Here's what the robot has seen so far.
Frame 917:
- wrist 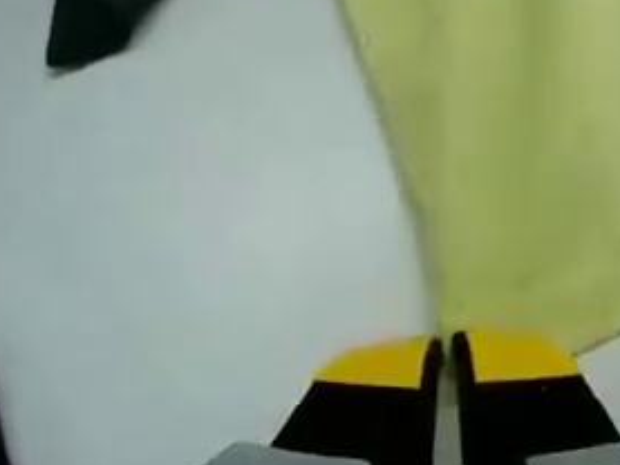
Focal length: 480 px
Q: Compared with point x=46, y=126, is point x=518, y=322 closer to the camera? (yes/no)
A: Yes.
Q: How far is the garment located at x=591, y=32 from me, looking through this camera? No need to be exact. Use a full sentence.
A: The picture puts the garment located at x=591, y=32 at a depth of 0.14 m.
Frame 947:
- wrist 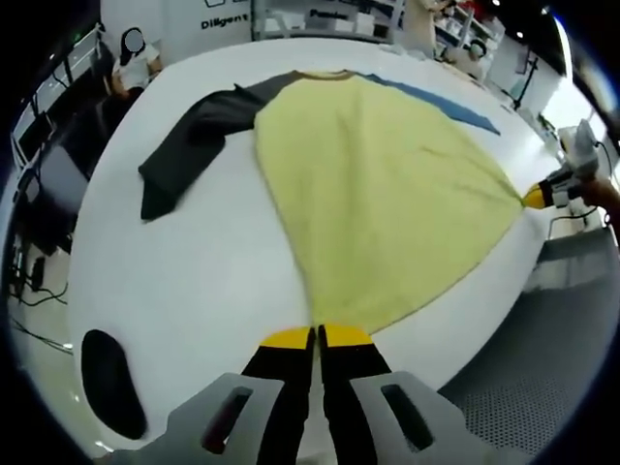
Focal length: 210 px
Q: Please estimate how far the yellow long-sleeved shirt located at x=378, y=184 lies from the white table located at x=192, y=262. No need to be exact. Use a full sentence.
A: The Euclidean distance from the yellow long-sleeved shirt located at x=378, y=184 to the white table located at x=192, y=262 measures 0.17 m.
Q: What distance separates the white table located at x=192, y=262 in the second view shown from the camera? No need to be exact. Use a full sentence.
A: The range from the camera to the white table located at x=192, y=262 in the second view shown is 0.14 m.
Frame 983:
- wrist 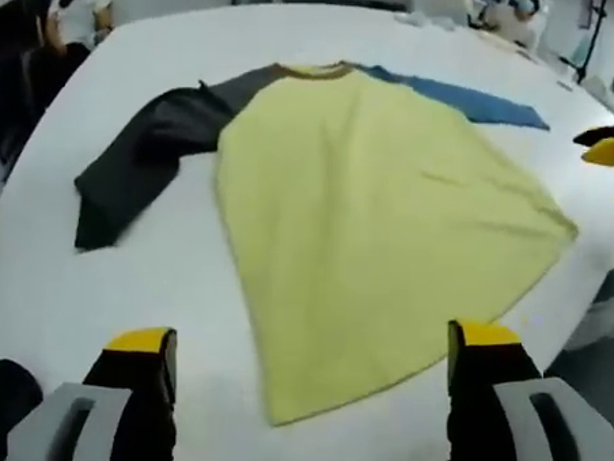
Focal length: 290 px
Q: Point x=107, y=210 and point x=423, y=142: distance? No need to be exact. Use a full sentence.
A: Point x=423, y=142 lies at a distance from point x=107, y=210 of about 0.33 m.
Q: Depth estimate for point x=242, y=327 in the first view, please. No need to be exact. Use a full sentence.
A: The z-distance from the camera to point x=242, y=327 in the first view is 0.14 m.
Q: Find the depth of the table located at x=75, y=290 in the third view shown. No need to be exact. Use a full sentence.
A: The z-distance from the camera to the table located at x=75, y=290 in the third view shown is 0.16 m.
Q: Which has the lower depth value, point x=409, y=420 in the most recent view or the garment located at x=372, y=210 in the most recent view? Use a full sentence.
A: Depth-wise, of point x=409, y=420 in the most recent view and the garment located at x=372, y=210 in the most recent view, the nearer is point x=409, y=420 in the most recent view.
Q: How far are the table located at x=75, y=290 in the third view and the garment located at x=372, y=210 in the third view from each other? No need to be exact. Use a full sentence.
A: In the real scene, the table located at x=75, y=290 in the third view and the garment located at x=372, y=210 in the third view are separated by 0.25 m, point to point.
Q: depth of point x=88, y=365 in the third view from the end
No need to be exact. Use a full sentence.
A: The camera's distance to point x=88, y=365 in the third view from the end comes out to 0.14 m.
